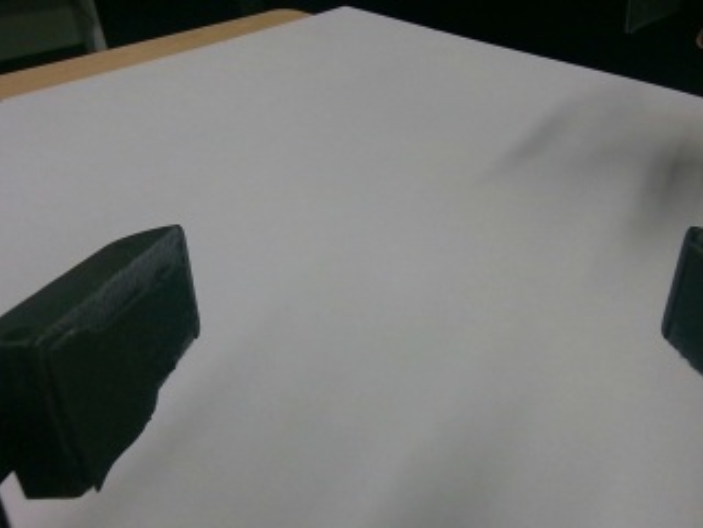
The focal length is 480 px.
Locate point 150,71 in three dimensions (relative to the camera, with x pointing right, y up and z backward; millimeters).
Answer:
(-162, 156, -402)

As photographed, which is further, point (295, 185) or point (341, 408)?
point (295, 185)

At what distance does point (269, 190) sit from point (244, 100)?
128 mm

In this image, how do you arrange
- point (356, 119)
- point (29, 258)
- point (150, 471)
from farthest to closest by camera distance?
point (356, 119) → point (29, 258) → point (150, 471)

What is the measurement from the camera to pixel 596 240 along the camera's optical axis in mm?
256

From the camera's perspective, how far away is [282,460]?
6.17 inches

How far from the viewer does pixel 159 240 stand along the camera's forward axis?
80mm

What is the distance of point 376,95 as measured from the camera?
392mm

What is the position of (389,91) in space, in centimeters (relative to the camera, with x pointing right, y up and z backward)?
(3.3, 14.6, -40.1)

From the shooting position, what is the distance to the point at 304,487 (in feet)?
0.493

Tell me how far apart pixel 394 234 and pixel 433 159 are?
0.298 ft

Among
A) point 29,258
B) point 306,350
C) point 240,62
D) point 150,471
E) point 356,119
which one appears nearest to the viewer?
point 150,471

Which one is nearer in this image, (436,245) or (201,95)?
(436,245)

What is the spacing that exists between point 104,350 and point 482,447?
0.437ft

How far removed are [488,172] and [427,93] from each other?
0.132 metres

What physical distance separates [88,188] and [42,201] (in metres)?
0.022

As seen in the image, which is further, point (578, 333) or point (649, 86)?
point (649, 86)

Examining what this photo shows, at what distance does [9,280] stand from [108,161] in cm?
10.3

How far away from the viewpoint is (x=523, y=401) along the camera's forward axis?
6.89 inches

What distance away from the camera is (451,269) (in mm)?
232

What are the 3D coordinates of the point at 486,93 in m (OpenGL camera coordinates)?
(0.120, 0.150, -0.411)

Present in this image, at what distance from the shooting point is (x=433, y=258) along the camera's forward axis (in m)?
0.238

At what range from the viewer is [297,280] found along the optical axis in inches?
8.75

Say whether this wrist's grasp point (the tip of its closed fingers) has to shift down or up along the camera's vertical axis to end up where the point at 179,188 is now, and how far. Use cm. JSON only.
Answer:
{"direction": "up", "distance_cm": 3.8}

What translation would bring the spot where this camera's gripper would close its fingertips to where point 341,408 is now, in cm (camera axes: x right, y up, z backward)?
(-1.8, -5.6, -6.5)

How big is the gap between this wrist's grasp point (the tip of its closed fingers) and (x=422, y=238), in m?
0.146

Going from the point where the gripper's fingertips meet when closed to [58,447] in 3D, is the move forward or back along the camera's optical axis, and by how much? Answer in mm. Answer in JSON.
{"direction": "back", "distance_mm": 47}
